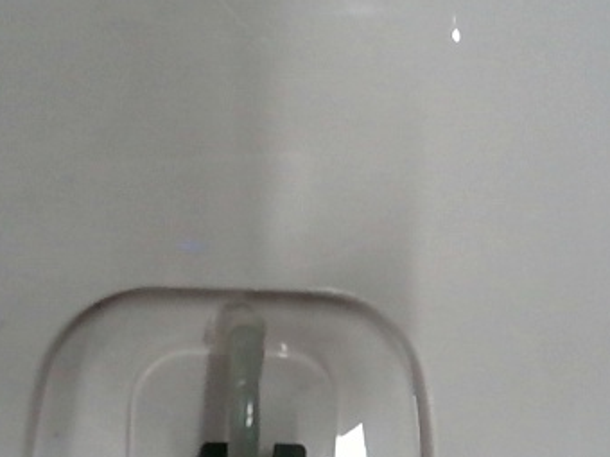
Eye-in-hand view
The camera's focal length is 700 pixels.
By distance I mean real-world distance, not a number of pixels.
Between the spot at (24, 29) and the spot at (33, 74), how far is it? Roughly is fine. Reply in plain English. The spot at (33, 74) and the spot at (24, 29) sit about 10 mm from each other.
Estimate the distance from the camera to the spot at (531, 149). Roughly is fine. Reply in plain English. The spot at (531, 149) is at a depth of 164 mm.
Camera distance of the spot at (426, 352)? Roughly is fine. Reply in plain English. In this image, the depth of the spot at (426, 352) is roughly 167 mm.
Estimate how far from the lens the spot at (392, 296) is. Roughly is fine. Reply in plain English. Looking through the camera, the spot at (392, 296) is about 166 mm away.
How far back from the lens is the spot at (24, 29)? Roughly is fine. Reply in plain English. From the viewpoint of this photo, the spot at (24, 29) is 149 mm away.
